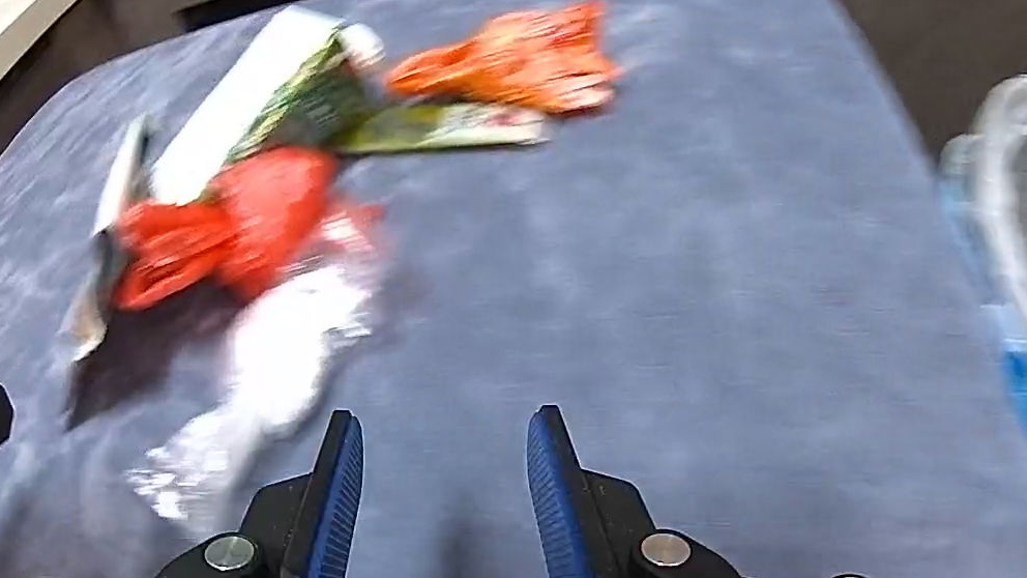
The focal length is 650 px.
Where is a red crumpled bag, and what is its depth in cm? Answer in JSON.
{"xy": [234, 225], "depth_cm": 24.0}
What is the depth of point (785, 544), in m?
0.151
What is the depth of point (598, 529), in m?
0.085
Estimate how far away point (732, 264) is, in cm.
21.7
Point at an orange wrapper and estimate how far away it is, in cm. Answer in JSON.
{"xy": [514, 64], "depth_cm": 28.0}
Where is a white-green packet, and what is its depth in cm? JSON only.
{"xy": [275, 85], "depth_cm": 26.2}
